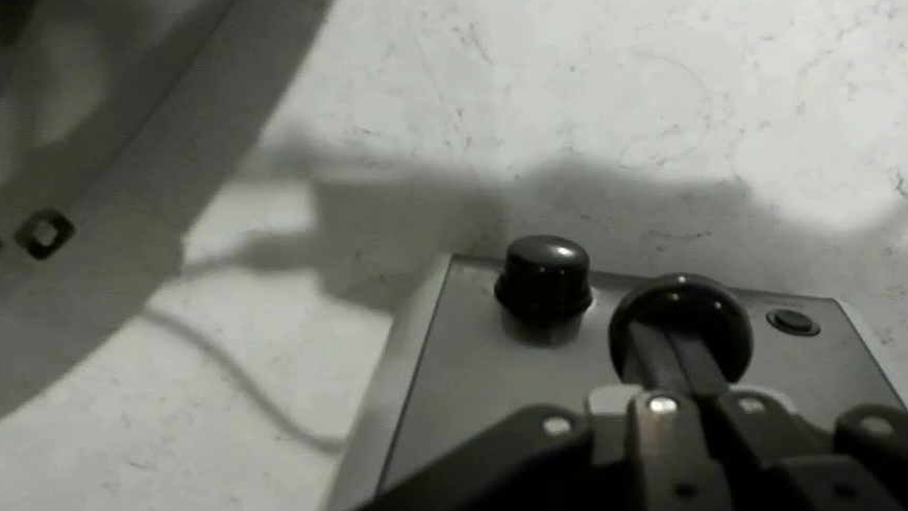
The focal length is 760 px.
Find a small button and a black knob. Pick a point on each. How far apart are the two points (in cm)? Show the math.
Small button: at (789, 321), depth ≈ 23.2 cm
Black knob: at (543, 292), depth ≈ 22.1 cm
Gap in the image plane ≈ 7.6 cm
Depth gap = 23.2 - 22.1 = 1.1 cm
Total distance = sqrt(gap in the image plane^2 + depth gap^2) = sqrt(7.6^2 + 1.1^2) = 7.7 cm
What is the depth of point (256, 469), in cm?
33.5
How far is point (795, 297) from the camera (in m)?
0.252
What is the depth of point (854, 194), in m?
0.265
